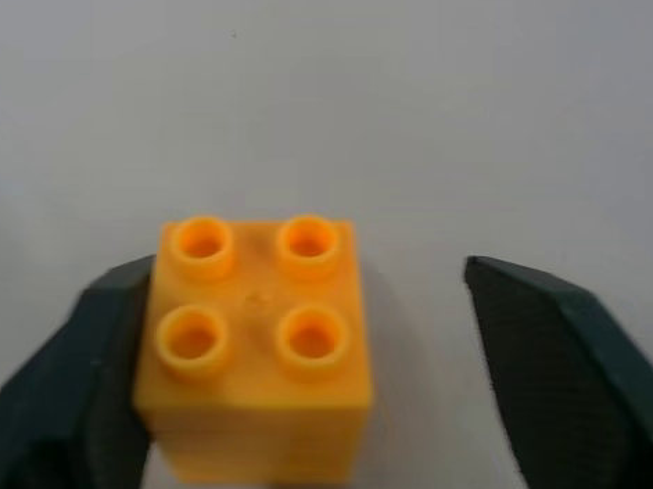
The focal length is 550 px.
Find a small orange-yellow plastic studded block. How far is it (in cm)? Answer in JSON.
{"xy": [254, 394], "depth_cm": 7.5}
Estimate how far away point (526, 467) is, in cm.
7.7
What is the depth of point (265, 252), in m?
0.090
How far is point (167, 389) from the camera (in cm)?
7.5
